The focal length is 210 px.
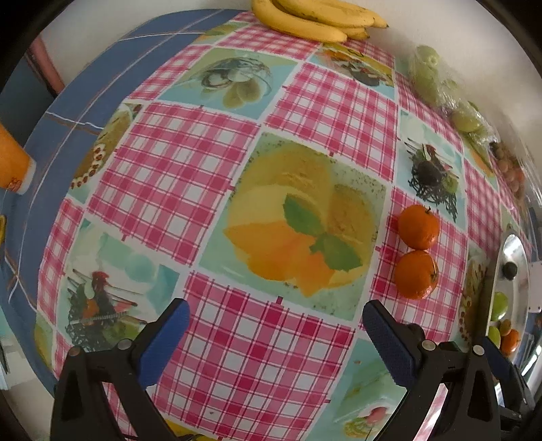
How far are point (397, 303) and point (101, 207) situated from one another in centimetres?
25.1

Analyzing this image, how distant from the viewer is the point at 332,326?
12.9 cm

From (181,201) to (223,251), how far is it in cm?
4.8

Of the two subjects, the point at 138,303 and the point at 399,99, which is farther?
the point at 399,99

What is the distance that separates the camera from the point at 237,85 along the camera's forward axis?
16.0cm

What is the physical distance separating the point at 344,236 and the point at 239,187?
3.22 inches

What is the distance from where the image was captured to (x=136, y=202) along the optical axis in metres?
0.131

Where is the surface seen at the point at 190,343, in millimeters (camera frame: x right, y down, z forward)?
(-55, 69, 117)

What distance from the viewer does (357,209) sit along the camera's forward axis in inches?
5.79

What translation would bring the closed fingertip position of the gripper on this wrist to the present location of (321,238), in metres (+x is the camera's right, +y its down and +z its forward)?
(0.032, -0.035, 0.010)

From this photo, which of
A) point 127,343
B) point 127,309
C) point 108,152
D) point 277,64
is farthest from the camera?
point 277,64

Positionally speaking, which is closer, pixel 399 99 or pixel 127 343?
pixel 127 343

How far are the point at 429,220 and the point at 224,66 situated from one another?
0.244 metres

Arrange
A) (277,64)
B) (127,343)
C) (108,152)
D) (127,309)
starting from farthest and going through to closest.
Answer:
(277,64)
(108,152)
(127,309)
(127,343)

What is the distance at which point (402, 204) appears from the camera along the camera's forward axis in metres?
0.154

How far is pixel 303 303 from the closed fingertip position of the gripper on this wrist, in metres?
0.020

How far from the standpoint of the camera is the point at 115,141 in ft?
0.453

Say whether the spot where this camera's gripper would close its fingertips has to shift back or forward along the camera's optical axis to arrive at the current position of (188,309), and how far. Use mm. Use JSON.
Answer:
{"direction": "back", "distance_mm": 28}

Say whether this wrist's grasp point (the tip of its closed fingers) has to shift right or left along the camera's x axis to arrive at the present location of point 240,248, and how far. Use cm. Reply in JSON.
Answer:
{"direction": "left", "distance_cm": 2.2}

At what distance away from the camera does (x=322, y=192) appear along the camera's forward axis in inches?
5.77

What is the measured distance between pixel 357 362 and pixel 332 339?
3.1 cm

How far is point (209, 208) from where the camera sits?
13.6cm

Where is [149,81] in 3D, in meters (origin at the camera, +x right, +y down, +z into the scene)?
(-0.145, -0.183, 0.156)

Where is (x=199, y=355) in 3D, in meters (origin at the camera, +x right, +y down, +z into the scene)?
(-0.050, 0.077, 0.116)

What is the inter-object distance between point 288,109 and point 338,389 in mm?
233

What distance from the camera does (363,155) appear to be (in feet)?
0.516

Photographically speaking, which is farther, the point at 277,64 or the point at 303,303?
the point at 277,64
